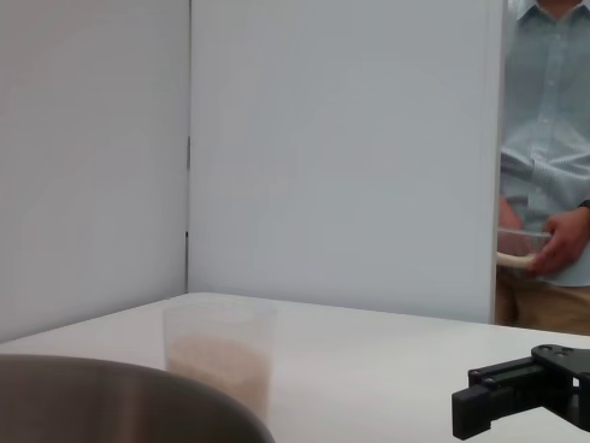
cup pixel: (218, 354)
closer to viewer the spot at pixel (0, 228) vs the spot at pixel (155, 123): The spot at pixel (0, 228)
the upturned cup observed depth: Not in this picture
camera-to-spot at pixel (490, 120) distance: 779 millimetres
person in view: Yes
